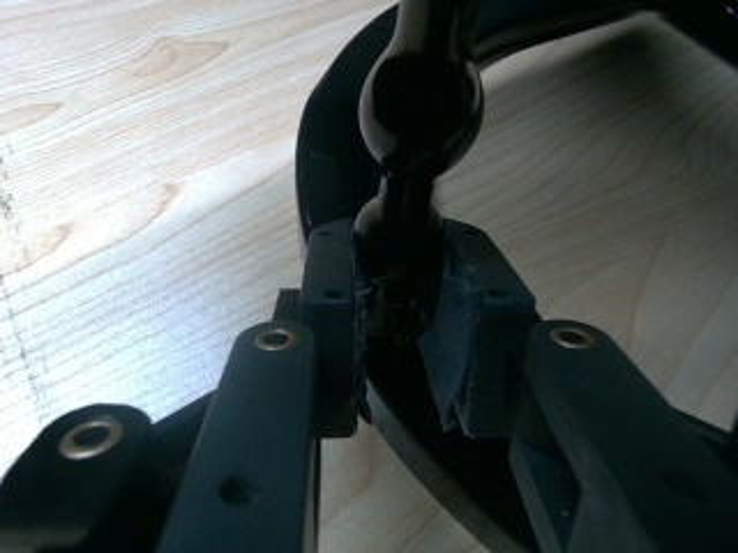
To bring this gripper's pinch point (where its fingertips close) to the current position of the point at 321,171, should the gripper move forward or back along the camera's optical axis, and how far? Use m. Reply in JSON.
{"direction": "forward", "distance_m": 0.030}

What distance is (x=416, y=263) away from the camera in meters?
0.103

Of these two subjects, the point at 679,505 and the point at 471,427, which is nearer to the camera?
the point at 679,505

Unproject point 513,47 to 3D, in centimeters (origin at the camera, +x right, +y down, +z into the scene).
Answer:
(5.6, -9.0, 19.6)

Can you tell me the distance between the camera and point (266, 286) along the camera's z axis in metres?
0.142

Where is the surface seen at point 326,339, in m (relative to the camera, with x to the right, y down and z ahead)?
(-0.007, 0.010, 0.082)

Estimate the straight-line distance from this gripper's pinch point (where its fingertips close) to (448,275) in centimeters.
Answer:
1.4

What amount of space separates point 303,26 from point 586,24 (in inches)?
4.60

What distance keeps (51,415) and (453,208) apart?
0.411 ft

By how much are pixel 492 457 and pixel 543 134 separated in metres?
0.127

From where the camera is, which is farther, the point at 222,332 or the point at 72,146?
the point at 72,146

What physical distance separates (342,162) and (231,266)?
4.4cm

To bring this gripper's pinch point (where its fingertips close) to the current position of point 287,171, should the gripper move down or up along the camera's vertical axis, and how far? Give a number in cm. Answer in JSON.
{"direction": "up", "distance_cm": 3.7}

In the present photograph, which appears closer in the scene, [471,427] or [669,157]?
[471,427]

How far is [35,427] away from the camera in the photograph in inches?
4.66

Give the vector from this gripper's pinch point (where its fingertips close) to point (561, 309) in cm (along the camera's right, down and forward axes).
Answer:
(4.7, 0.8, 3.2)

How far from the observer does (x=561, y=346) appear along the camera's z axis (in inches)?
2.93

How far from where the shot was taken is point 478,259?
94 millimetres

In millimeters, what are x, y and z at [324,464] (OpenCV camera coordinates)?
(-11, 44, 117)

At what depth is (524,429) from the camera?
7.9 centimetres

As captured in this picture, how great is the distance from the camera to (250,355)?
0.072 m

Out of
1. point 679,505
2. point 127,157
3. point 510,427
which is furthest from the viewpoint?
point 127,157

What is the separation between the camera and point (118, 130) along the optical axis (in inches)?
6.78

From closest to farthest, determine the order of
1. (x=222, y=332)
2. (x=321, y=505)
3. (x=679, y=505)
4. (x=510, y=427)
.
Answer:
(x=679, y=505) → (x=510, y=427) → (x=321, y=505) → (x=222, y=332)

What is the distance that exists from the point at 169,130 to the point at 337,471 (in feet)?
0.420

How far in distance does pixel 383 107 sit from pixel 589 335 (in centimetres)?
5.1

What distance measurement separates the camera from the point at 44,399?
12.2 cm
